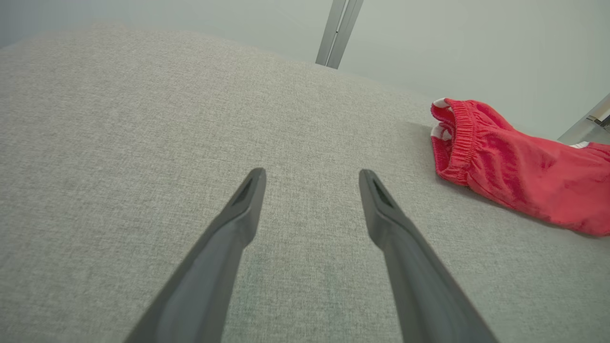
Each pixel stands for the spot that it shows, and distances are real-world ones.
Operator: Could you work out the distance between the spot at (x=66, y=203) and the spot at (x=95, y=228)? Use a full sentence.
Robot: Measured point to point, the spot at (x=66, y=203) and the spot at (x=95, y=228) are 2.7 centimeters apart.
Operator: Which is nearest the camera out of the spot at (x=212, y=135) and the spot at (x=414, y=328)? Use a full sentence.
Robot: Of the spot at (x=212, y=135) and the spot at (x=414, y=328), the lower depth value goes to the spot at (x=414, y=328).
Operator: Would the spot at (x=58, y=315) be farther from the viewpoint than the spot at (x=281, y=15)? Write 1 for yes and 0 for no.
Robot: 0
